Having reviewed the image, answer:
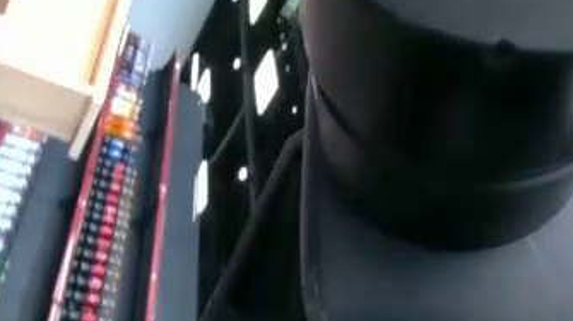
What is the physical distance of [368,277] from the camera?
0.069 metres

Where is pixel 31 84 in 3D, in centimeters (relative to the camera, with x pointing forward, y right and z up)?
(102.1, -42.8, 12.9)

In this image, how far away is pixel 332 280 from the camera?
0.070 m

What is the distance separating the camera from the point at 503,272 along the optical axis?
6.8 cm

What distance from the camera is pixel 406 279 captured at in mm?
69

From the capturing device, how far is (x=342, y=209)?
0.072m

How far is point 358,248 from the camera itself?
0.070 m

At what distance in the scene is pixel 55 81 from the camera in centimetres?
101.2

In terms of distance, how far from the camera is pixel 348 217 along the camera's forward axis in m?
0.072

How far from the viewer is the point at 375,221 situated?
6.9cm
